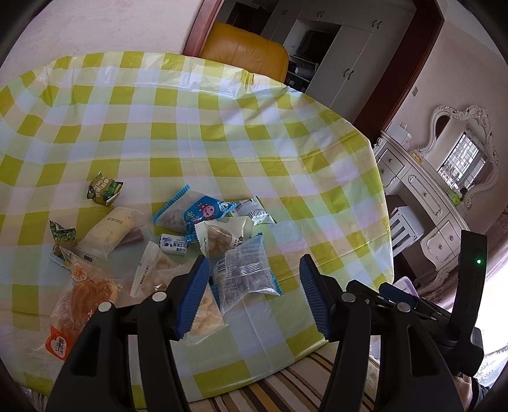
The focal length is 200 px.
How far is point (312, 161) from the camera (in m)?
0.453
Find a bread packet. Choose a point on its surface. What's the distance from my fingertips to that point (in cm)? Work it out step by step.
Where the fingertips would meet: at (254, 261), depth ≈ 13.1 cm
Bread packet: at (221, 235), depth ≈ 20.9 cm
Forward = object depth - fingertip depth = 20.9 - 13.1 = 7.8 cm
Right of the fingertips ≈ -3.6 cm
Down from the fingertips ≈ -0.8 cm
Straight-line distance = sqrt(forward^2 + right^2 + down^2) = sqrt(7.8^2 + (-3.6)^2 + (-0.8)^2) = 8.6 cm
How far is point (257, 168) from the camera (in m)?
0.399
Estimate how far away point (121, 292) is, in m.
0.159
